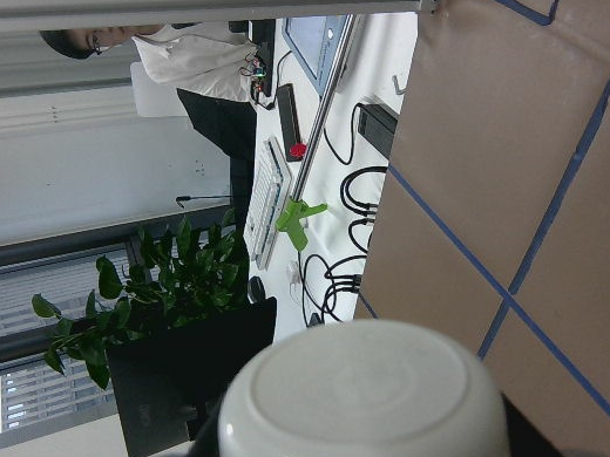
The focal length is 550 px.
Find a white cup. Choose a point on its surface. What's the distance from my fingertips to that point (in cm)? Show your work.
Where the fingertips would meet: at (360, 413), depth ≈ 16.0 cm
White cup: at (360, 409), depth ≈ 12.3 cm
Ahead = object depth - fingertip depth = 12.3 - 16.0 = -3.7 cm
Right of the fingertips ≈ -0.3 cm
Down from the fingertips ≈ -1.4 cm
Straight-line distance = sqrt(ahead^2 + right^2 + down^2) = sqrt((-3.7)^2 + (-0.3)^2 + (-1.4)^2) = 4.0 cm
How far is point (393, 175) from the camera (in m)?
0.69
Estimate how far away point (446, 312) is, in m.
0.64
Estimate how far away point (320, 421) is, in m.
0.12
